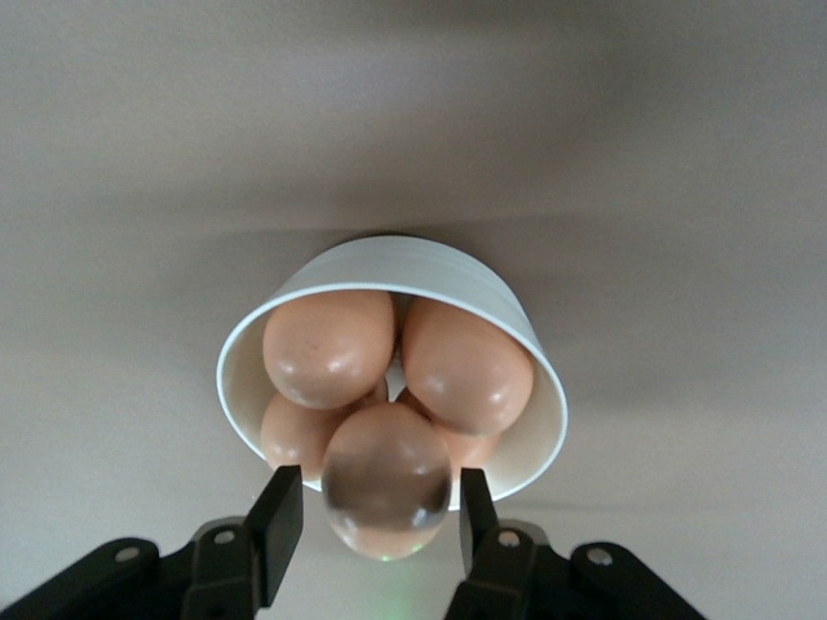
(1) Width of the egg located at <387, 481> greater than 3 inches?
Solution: no
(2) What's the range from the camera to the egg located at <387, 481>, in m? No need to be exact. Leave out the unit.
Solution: 0.14
